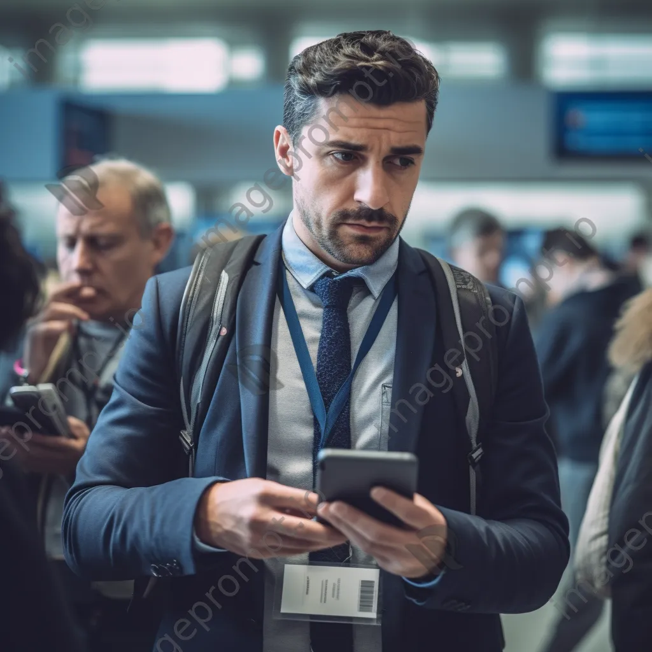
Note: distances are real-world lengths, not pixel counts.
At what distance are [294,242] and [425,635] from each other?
817 mm

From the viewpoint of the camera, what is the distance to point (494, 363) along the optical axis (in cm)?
161

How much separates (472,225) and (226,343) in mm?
3146

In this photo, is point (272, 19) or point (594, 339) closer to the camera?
point (594, 339)

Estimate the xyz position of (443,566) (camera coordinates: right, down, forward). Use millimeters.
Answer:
(200, 410, 1402)

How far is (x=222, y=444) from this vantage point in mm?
1552

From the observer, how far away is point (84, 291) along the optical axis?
7.98ft

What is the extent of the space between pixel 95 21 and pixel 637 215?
20.6ft

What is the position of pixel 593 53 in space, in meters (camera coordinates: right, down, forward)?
(2.77, -2.82, 8.51)

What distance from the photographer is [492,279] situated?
462 cm

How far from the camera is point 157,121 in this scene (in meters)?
8.04

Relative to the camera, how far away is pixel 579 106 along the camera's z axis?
7836 millimetres

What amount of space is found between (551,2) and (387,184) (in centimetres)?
803

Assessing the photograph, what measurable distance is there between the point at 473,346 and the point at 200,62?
7.63m

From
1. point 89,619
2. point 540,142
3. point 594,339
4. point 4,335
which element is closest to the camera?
point 4,335

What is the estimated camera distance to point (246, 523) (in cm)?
135

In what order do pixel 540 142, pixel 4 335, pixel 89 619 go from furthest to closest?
pixel 540 142, pixel 89 619, pixel 4 335

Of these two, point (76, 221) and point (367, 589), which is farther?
point (76, 221)

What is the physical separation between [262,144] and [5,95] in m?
2.40

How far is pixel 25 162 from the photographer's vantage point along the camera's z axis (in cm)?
745

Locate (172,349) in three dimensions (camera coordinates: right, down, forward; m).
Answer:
(-0.30, 0.05, 1.61)

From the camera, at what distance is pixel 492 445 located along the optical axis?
1.59 m

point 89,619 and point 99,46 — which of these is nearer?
point 89,619
